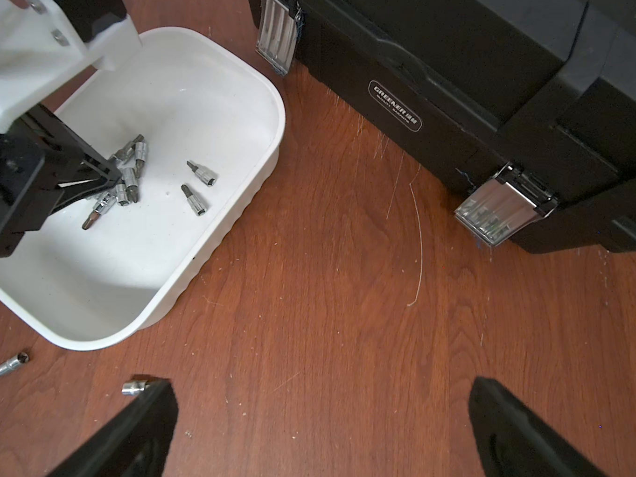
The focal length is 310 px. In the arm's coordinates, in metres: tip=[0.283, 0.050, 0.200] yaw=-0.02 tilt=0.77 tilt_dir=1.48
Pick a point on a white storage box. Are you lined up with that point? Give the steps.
White storage box: pixel (93, 283)
Where the gripper would land, going straight down: (313, 353)
Gap right in the picture ~ -0.198 m
Gap up in the picture ~ 0.054 m
Picture right, in the arm's axes = (cos(yaw), sin(yaw)) = (cos(-0.02), sin(-0.02)) = (1.000, -0.020)
Picture up, in the arm's axes = (-sin(yaw), cos(yaw)) = (0.020, 1.000)
Move = gap right * picture right + gap up * picture up = -0.198 * (1.000, -0.020) + 0.054 * (0.020, 1.000) = (-0.197, 0.058) m
Goal = tip + move = (0.283, 0.050) + (-0.197, 0.058) = (0.086, 0.108) m
Length of the move = sqrt((-0.197)**2 + 0.058**2) = 0.205 m
Lined up (within 0.02 m)? 0.205 >= 0.02, so no
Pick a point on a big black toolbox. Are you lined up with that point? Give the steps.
Big black toolbox: pixel (491, 52)
Where the gripper would land, going straight down: (313, 353)
Gap right in the picture ~ 0.099 m
Gap up in the picture ~ 0.166 m
Picture right, in the arm's axes = (cos(yaw), sin(yaw)) = (cos(-0.02), sin(-0.02)) = (1.000, -0.020)
Picture up, in the arm's axes = (-sin(yaw), cos(yaw)) = (0.020, 1.000)
Move = gap right * picture right + gap up * picture up = 0.099 * (1.000, -0.020) + 0.166 * (0.020, 1.000) = (0.102, 0.164) m
Goal = tip + move = (0.283, 0.050) + (0.102, 0.164) = (0.385, 0.214) m
Length of the move = sqrt(0.102**2 + 0.164**2) = 0.193 m
Lined up (within 0.02 m)? 0.193 >= 0.02, so no
